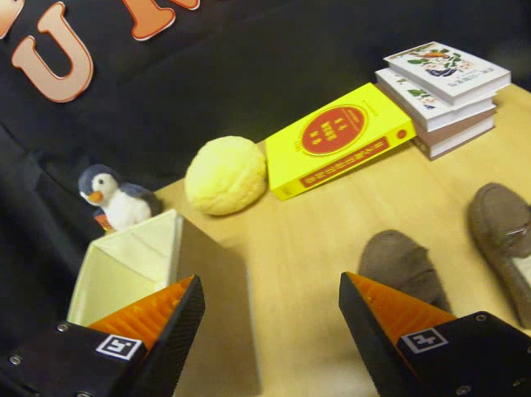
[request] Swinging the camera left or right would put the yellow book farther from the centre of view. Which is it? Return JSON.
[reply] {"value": "left"}
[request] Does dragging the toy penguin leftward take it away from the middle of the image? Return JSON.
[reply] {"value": "yes"}
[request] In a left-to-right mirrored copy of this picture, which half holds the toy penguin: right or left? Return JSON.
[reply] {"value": "right"}
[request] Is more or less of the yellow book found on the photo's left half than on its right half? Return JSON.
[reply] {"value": "less"}
